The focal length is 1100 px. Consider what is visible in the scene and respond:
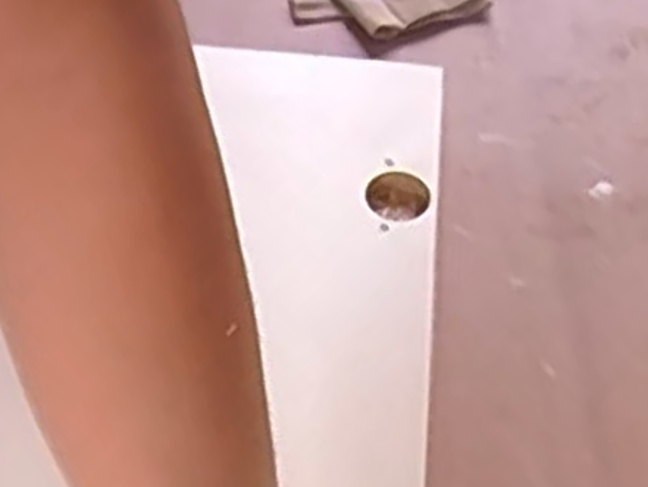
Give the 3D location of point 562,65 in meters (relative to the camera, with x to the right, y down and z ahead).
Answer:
(0.153, -0.115, 0.725)

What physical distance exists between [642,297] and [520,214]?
0.267ft

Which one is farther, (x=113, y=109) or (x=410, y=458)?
(x=410, y=458)

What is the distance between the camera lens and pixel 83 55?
1.043 ft

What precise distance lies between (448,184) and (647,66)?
0.168 m

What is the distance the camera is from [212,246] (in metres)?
0.351

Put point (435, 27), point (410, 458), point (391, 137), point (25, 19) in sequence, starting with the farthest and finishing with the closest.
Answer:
point (435, 27) → point (391, 137) → point (410, 458) → point (25, 19)

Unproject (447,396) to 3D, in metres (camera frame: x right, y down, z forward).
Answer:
(0.062, 0.078, 0.571)

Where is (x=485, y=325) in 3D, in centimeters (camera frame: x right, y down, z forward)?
(8.5, 4.3, 59.6)

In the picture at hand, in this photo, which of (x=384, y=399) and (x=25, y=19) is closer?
(x=25, y=19)

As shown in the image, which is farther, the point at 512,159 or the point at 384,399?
the point at 512,159

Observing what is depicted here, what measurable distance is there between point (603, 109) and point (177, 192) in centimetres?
42.6

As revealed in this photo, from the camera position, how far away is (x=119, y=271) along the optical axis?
1.106 ft

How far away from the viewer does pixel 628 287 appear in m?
0.617

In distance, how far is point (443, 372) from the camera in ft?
1.899

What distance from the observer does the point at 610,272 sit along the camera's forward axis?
62.2 centimetres

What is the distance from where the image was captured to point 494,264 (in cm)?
62.4

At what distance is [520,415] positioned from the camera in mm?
564

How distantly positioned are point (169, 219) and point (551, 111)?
411 mm

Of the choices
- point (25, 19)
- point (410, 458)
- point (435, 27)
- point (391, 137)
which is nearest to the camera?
point (25, 19)

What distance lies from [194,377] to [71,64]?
0.348 feet

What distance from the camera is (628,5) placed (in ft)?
2.515

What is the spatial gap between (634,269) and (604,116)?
115mm
